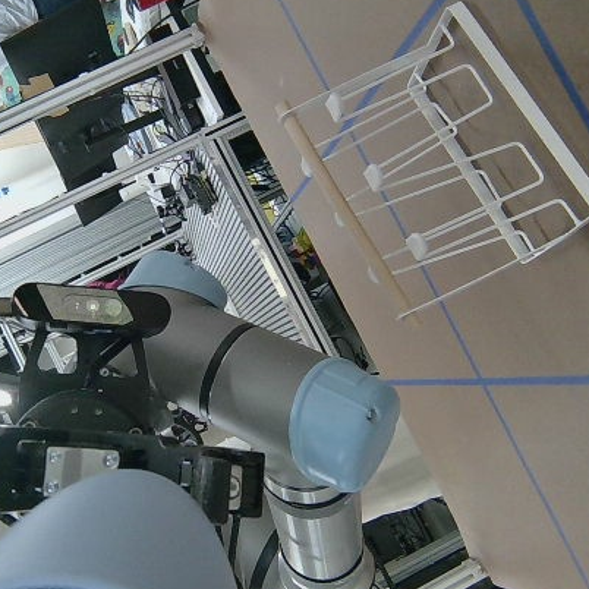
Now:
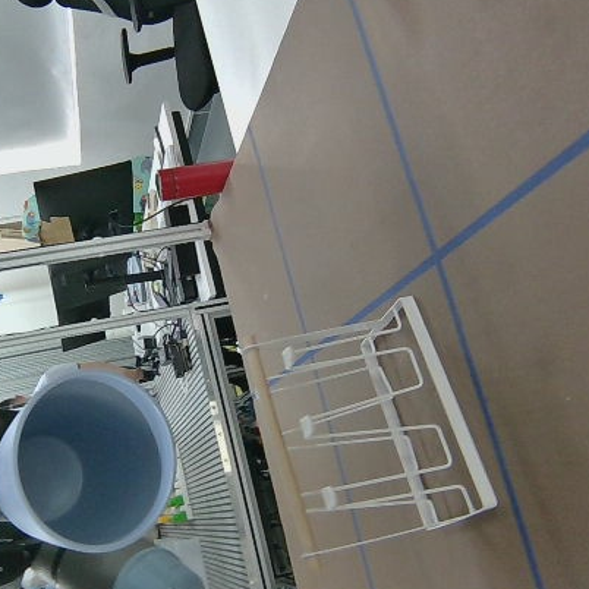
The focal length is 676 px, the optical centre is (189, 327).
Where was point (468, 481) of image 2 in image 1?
[567, 190]
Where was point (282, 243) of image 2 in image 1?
[288, 9]
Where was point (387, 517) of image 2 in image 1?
[469, 272]
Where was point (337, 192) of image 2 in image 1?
out of view
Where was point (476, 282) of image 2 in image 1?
out of view
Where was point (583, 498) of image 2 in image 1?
out of view
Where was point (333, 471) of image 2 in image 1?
[397, 245]
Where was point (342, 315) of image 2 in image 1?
[376, 64]
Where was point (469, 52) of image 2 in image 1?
out of view
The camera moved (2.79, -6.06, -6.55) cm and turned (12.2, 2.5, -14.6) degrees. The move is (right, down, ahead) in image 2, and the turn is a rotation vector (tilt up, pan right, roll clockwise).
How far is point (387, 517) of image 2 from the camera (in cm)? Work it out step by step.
Match in image 1: (469, 272)
Lens distortion: small
Without the rotation = (469, 272) rotated by (-12.2, -2.5, 14.6) degrees = (426, 484)
Disparity in x = 426 - 387 = 39 px
Pixels from centre = 426 - 189 = 237 px
Depth = (focal length * move right - pixels from centre * move ahead) / disparity = (676 * 2.79 - 237 * (-6.55)) / 39 = (1886.04 - (-1552.35)) / 39 = 3438.39 / 39 = 88.2 cm
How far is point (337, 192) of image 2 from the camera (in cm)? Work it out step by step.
Match in image 1: out of view, so can't triangulate
Depth: about 85.7 cm
